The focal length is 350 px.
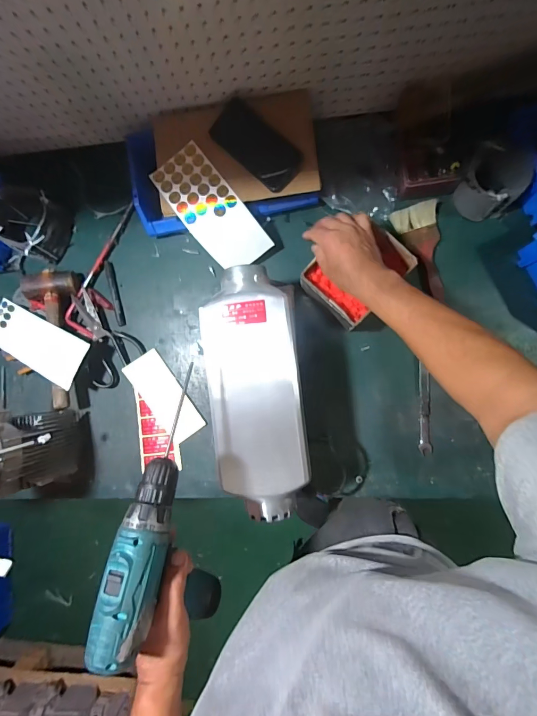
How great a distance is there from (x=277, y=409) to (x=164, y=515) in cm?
20.8

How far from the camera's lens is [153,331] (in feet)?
2.410

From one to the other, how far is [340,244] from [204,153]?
1.136 ft

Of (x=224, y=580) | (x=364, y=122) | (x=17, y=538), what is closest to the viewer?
(x=364, y=122)

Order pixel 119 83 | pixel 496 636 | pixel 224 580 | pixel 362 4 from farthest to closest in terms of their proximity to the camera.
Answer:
1. pixel 224 580
2. pixel 119 83
3. pixel 362 4
4. pixel 496 636

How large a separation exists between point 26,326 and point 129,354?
0.730 feet

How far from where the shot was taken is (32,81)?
593 mm

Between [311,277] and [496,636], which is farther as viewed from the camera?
[311,277]

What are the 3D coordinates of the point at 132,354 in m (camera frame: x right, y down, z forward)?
(-0.283, -0.007, 0.732)

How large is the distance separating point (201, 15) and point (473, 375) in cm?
60.3

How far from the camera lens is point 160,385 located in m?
0.728

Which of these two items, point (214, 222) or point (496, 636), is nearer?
point (496, 636)

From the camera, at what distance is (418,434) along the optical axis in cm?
66.8

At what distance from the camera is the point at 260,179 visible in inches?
24.70

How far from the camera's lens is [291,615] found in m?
0.336

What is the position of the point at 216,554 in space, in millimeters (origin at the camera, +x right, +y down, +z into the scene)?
(-204, 772, 1387)

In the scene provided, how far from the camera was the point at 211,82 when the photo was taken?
2.004 ft

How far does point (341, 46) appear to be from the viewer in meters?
0.552

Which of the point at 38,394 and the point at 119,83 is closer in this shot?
the point at 119,83

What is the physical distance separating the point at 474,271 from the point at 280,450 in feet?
1.722

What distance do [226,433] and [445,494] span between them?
0.436m

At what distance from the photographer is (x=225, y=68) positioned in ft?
1.919

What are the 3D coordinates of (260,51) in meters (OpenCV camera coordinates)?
(-0.012, -0.483, 0.557)
